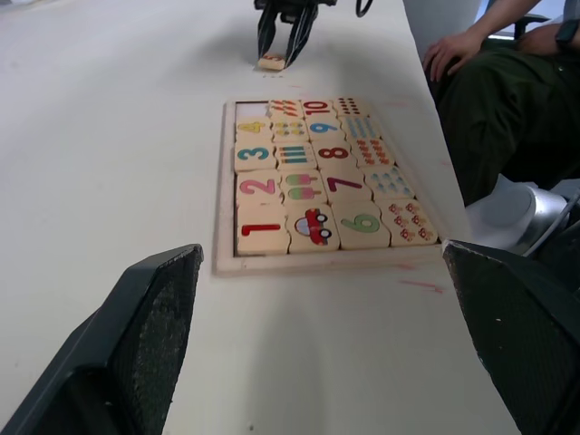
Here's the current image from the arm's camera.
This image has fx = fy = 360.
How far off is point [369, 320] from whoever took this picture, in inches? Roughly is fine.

6 inches

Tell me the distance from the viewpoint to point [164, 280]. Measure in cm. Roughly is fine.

7 centimeters

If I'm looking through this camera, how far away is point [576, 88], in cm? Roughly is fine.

82 centimeters

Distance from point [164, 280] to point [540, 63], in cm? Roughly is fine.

106 centimeters

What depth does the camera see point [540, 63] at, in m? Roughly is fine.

0.84 meters

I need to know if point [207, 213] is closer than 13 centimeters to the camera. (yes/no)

no

